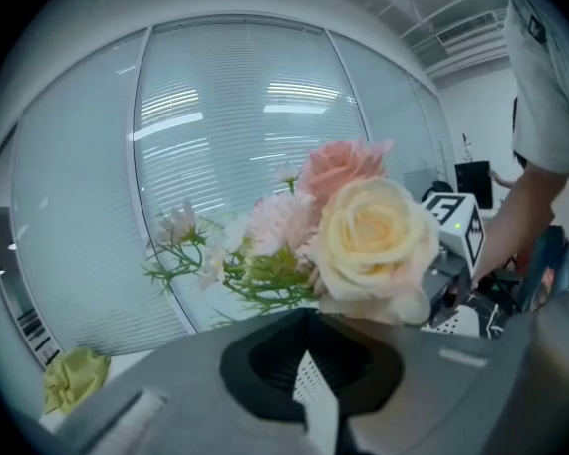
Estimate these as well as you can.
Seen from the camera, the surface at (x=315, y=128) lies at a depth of 0.626 m.
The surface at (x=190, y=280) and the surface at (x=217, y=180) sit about 0.379 m from each other.
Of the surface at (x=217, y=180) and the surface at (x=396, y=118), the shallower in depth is the surface at (x=217, y=180).
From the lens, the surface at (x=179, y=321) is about 0.464 m away.
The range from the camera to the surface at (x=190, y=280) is 0.498 m.
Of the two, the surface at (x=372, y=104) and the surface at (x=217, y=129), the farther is the surface at (x=372, y=104).
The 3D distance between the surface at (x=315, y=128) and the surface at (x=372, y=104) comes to 0.551 m.
